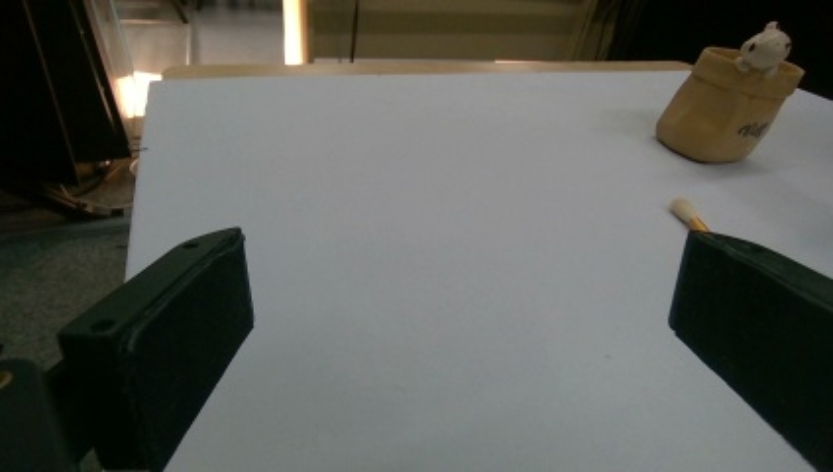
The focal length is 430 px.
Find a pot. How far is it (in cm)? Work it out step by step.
Location: (723, 109)
Edges: (694, 66), (773, 120)
Apparent span = √((773 − 694)² + (120 − 66)²) = 96 px
Actual span ≈ 7.6 cm
Distance from the camera = focal length × actual span / apparent span = 430 × 7.6 / 96 = 34.0 cm
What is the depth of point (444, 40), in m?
1.677
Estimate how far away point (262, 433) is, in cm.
14.6
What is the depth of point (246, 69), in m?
0.450
